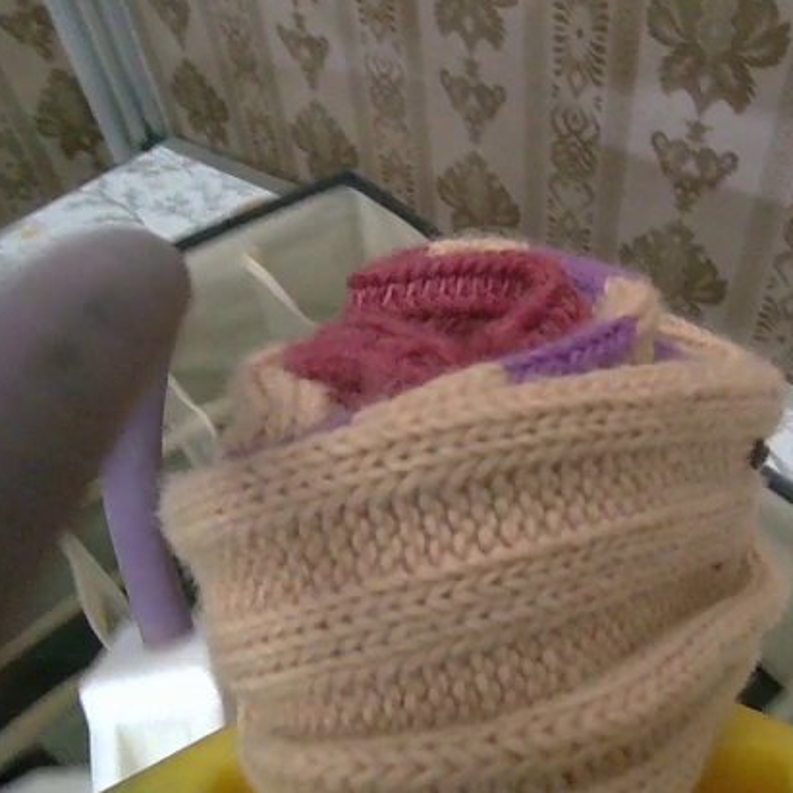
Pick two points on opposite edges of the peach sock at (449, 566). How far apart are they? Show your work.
True size ≈ 4.6 cm
Opposite edges: (190, 566), (768, 566)
Apparent size = 768 − 190 = 578 px
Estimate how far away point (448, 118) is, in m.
0.468
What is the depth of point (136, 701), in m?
0.107
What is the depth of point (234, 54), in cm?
55.1
